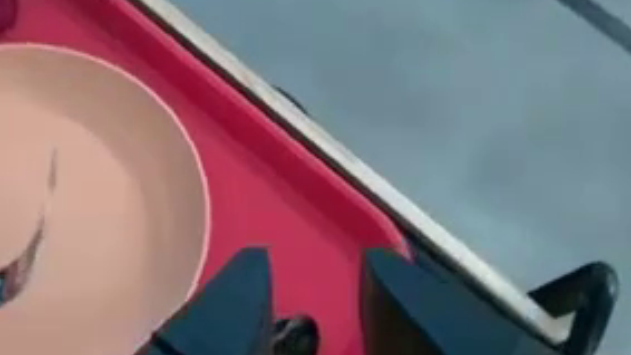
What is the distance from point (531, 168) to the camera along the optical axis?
1.644 meters

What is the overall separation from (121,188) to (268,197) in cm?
10.7

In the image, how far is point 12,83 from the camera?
50.2 centimetres

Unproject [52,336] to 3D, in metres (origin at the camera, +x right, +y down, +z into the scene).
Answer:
(-0.168, 0.101, 0.450)

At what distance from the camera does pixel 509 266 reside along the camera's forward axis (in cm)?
152.9

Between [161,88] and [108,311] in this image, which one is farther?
[161,88]

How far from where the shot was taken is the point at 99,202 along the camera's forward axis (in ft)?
1.620

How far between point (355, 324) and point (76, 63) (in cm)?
27.0

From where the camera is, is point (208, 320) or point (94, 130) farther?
point (94, 130)

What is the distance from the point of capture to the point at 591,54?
1828 millimetres

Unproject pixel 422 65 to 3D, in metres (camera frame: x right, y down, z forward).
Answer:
(0.243, -0.259, 1.693)

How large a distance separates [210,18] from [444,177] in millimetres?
622

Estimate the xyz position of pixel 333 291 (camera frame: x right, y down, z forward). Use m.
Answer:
(0.011, 0.080, 0.517)

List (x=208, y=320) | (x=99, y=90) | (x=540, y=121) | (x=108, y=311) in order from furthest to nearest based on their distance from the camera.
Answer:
(x=540, y=121) → (x=99, y=90) → (x=108, y=311) → (x=208, y=320)

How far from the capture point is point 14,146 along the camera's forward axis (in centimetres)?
49.4

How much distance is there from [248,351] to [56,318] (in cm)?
42.2

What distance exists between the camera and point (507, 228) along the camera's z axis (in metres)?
1.566

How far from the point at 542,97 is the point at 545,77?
5.9 cm

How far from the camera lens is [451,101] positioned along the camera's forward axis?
5.476 feet

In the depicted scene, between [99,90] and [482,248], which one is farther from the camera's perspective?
[482,248]

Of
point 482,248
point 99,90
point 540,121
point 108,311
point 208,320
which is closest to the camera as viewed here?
point 208,320

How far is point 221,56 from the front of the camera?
569mm

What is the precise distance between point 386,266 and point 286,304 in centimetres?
41.4
